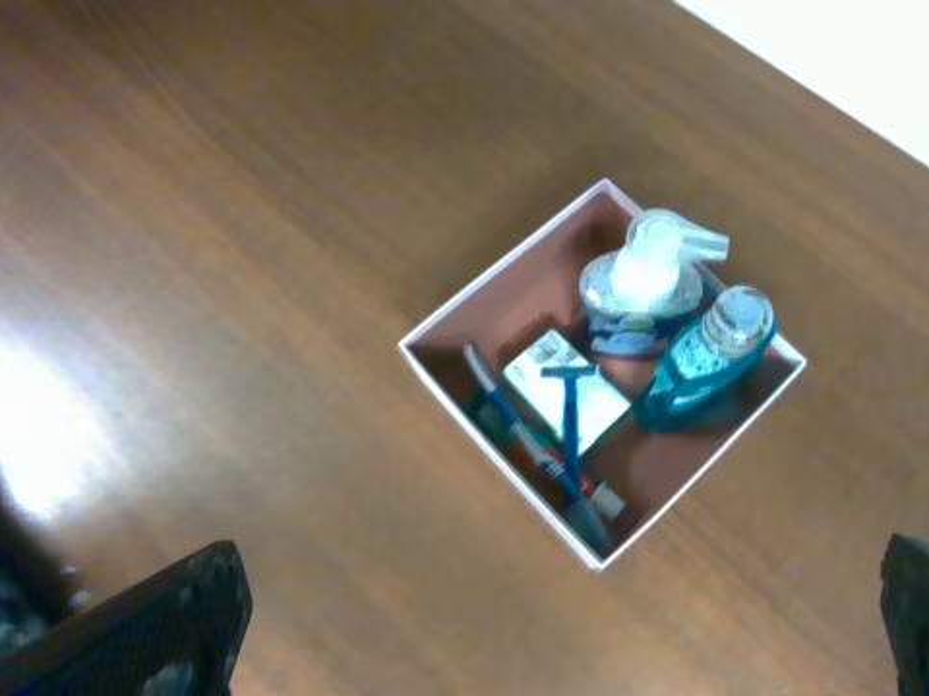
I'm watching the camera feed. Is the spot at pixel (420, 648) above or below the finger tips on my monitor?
Below

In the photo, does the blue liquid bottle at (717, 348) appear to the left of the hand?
No

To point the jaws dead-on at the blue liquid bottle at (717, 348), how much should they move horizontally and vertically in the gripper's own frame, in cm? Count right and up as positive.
(9.3, -7.8)

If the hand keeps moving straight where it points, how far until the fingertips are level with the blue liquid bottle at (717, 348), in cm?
25.2

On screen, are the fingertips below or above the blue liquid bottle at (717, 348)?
Below

